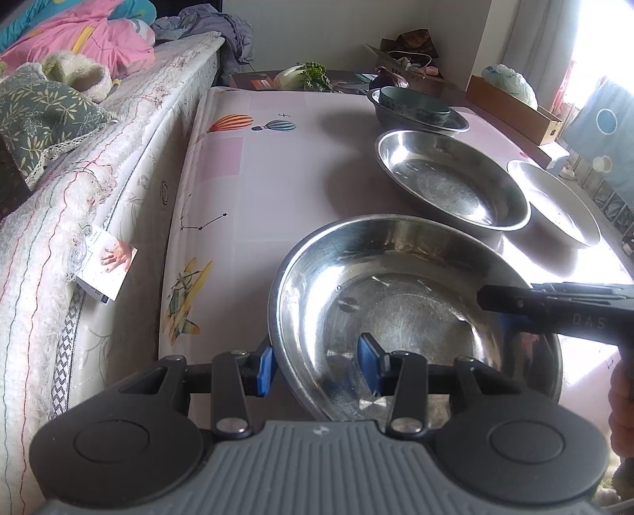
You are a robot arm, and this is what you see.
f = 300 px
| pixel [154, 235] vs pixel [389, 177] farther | pixel [154, 235] |
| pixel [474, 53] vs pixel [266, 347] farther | pixel [474, 53] |
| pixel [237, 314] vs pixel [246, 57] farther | pixel [246, 57] |
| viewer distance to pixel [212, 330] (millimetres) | 188 |
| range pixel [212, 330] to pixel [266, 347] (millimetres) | 81 |
